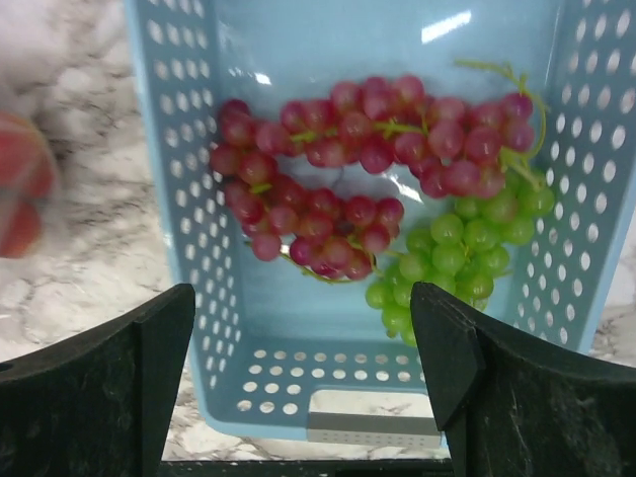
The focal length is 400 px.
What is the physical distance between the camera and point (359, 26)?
22.1cm

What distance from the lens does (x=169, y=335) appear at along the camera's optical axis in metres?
0.123

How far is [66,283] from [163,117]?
0.207m

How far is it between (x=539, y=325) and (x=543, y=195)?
7.5 cm

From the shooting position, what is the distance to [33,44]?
24.4 cm

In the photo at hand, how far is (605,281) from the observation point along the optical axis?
0.181 m

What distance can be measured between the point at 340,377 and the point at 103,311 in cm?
19.9

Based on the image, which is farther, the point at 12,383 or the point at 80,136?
the point at 80,136

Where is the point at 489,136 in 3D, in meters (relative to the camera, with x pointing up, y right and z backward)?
(0.050, 0.085, -0.195)

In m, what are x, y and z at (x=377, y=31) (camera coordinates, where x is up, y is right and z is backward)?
(0.115, 0.033, -0.221)

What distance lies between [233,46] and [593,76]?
18.8 cm

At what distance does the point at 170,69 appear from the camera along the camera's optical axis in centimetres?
18.2

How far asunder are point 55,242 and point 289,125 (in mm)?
209

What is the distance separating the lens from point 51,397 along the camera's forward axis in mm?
68

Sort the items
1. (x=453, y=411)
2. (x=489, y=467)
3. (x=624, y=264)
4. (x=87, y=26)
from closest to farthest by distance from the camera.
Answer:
(x=489, y=467) → (x=453, y=411) → (x=87, y=26) → (x=624, y=264)

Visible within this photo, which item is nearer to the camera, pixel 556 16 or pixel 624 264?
pixel 556 16

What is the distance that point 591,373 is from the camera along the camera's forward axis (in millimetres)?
62

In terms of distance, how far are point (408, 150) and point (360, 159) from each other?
0.026 metres

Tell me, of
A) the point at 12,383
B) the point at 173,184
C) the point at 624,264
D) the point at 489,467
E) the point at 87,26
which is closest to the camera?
the point at 12,383

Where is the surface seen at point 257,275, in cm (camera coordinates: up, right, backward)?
(-2.7, -4.3, -28.9)

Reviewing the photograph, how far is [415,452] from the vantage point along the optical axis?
0.351 m

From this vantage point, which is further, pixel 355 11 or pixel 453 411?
pixel 355 11

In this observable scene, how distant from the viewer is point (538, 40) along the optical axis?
0.705 ft
